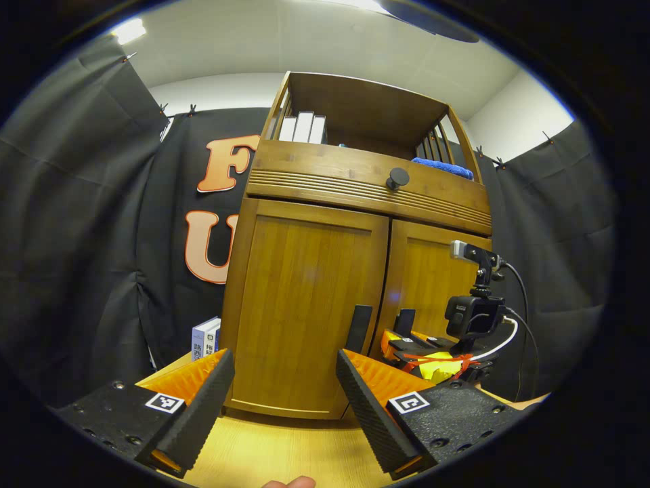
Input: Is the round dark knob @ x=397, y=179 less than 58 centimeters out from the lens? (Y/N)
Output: Y
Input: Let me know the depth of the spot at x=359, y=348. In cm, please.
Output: 33.2 centimeters
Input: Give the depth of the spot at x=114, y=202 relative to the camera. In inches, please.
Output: 20.1 inches
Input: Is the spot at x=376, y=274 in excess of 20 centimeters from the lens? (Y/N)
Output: Y
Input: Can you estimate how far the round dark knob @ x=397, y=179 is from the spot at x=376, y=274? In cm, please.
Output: 20.1 centimeters
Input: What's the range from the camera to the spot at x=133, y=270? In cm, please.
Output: 62.6 centimeters
